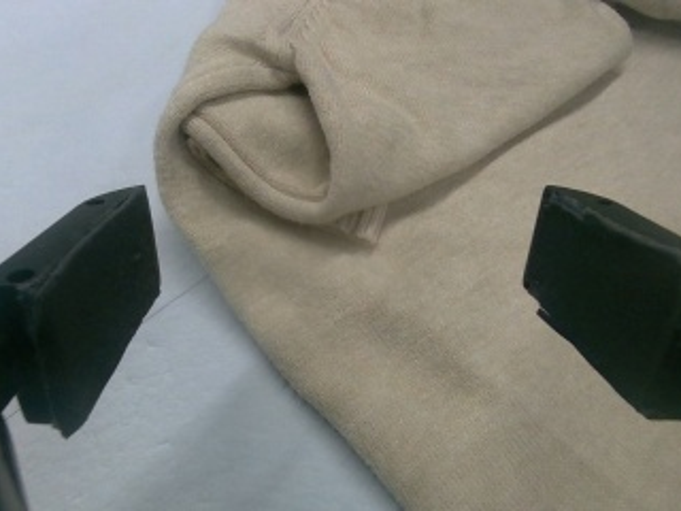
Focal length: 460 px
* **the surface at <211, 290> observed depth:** 153mm
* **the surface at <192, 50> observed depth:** 161mm
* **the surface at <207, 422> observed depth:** 132mm
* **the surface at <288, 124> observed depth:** 160mm
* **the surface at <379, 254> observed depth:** 155mm
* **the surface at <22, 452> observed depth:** 124mm
